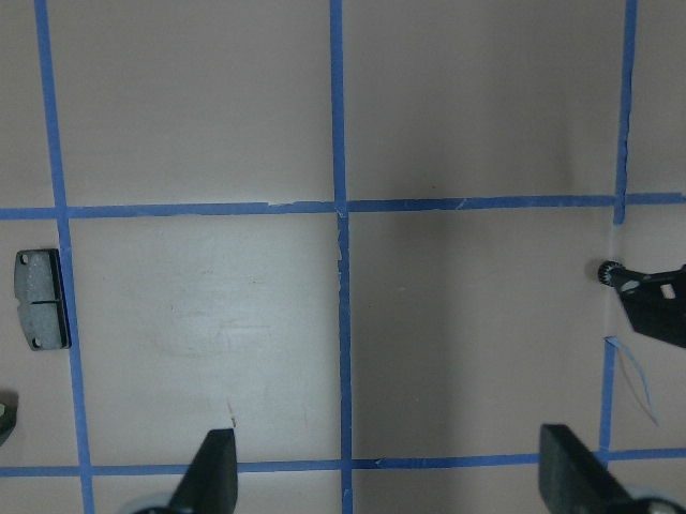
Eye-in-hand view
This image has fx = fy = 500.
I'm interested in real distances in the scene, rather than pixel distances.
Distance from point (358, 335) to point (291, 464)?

13.7 cm

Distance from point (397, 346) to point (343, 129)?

19.6 cm

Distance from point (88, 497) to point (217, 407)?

15.1 cm

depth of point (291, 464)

46.0 cm

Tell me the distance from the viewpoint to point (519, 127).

42.1 cm

